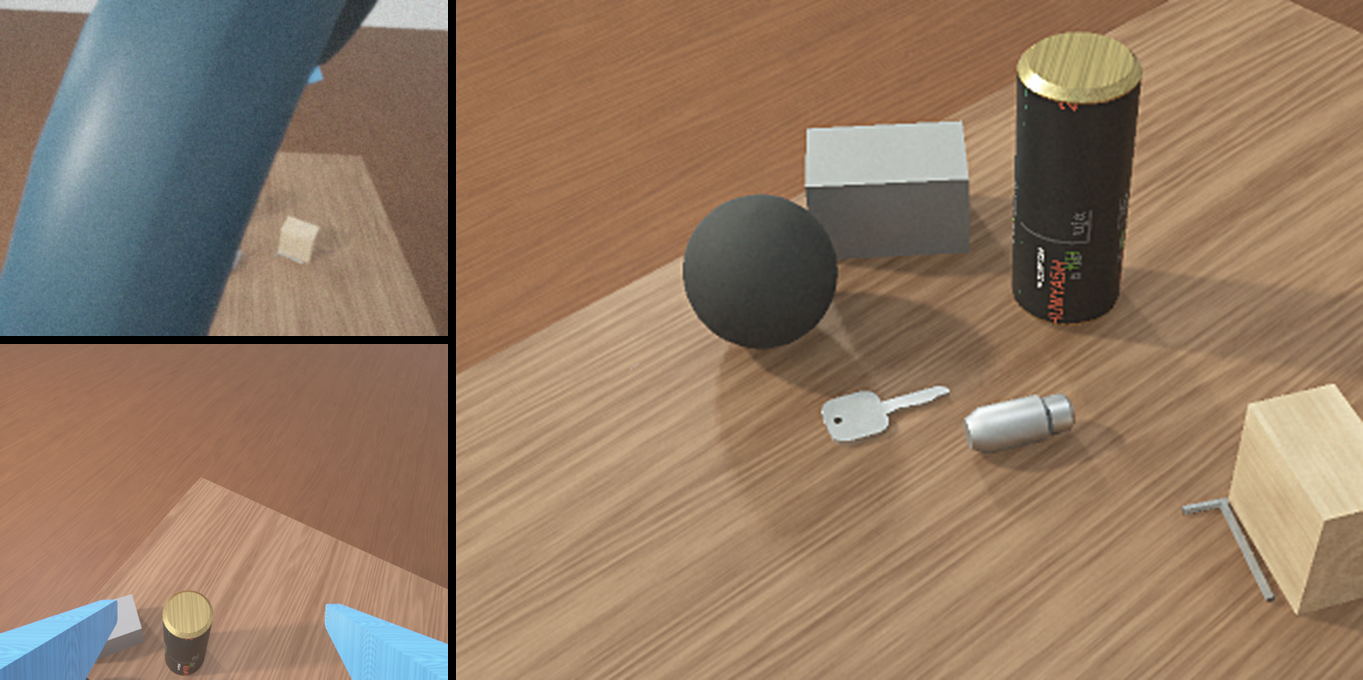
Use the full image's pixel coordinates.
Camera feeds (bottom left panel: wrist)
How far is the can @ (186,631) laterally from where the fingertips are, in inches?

1.4 inches left

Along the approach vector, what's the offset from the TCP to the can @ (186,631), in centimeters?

17.3 centimeters

